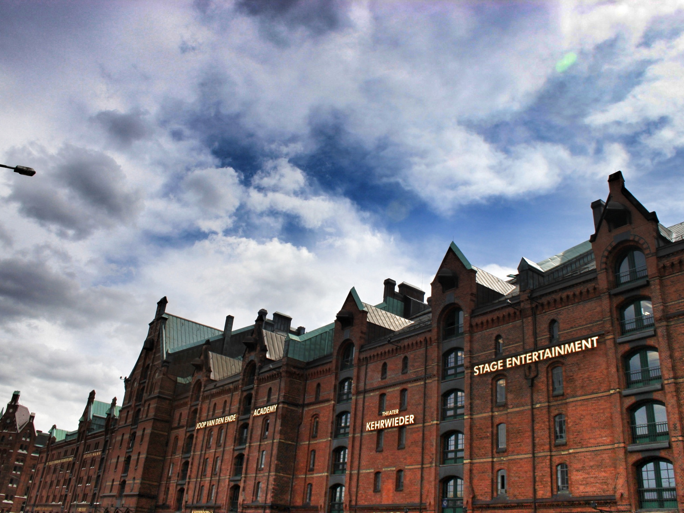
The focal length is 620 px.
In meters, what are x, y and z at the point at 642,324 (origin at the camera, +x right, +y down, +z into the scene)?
(15.43, 3.51, 31.68)

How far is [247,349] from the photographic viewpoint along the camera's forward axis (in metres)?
60.9

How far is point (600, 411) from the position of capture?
31295mm

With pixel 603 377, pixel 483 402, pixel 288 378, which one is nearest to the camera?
pixel 603 377

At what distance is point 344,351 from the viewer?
5191 centimetres

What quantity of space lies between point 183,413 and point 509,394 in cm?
4430

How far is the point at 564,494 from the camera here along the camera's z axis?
31.2 m

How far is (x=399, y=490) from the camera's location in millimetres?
40662

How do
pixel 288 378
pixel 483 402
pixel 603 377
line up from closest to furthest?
pixel 603 377 < pixel 483 402 < pixel 288 378

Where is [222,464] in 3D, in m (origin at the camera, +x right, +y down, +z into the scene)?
(-11.37, 19.75, 58.38)

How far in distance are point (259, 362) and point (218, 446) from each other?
981 centimetres

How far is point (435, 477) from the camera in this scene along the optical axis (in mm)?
38386

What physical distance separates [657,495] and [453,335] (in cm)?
1663

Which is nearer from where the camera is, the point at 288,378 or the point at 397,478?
the point at 397,478

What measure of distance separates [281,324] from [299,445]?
84.1 feet

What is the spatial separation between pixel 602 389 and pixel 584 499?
552 centimetres

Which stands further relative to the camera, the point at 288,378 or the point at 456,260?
the point at 288,378

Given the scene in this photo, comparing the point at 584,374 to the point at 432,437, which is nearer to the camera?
the point at 584,374

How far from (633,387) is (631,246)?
7714 mm

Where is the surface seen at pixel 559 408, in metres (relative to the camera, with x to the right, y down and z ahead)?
(11.79, 8.22, 33.37)

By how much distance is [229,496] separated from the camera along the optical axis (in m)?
55.5

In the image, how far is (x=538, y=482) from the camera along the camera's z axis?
107ft

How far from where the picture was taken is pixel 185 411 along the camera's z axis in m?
69.0
